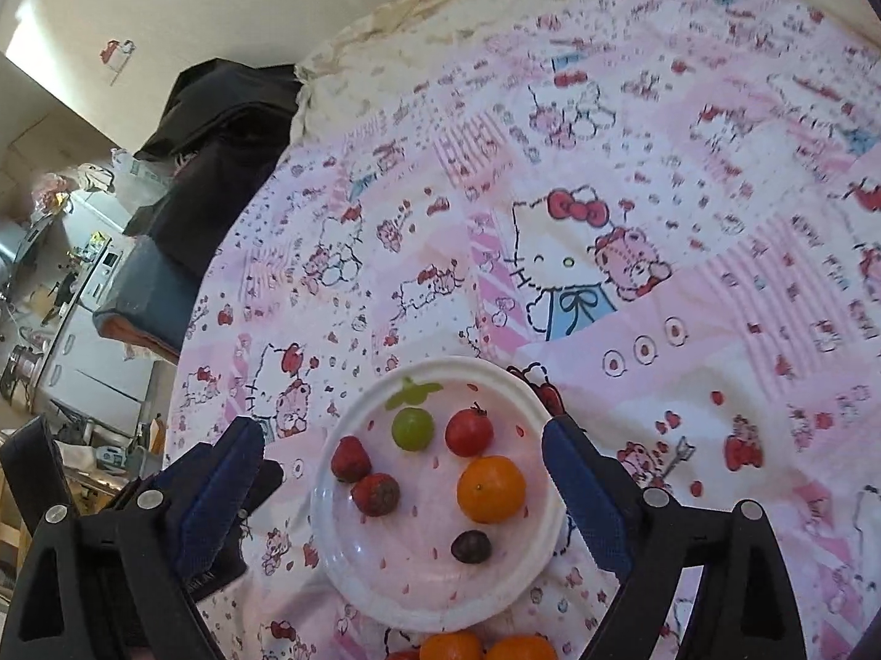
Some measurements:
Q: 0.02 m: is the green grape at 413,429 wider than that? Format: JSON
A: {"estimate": true}
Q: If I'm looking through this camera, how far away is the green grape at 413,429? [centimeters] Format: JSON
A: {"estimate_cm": 27.0}
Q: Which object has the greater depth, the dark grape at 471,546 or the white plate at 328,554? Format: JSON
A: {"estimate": "white plate"}
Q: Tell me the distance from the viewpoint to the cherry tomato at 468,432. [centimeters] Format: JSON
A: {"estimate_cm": 24.3}
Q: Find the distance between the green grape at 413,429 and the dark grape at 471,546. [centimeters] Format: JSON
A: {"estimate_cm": 9.7}
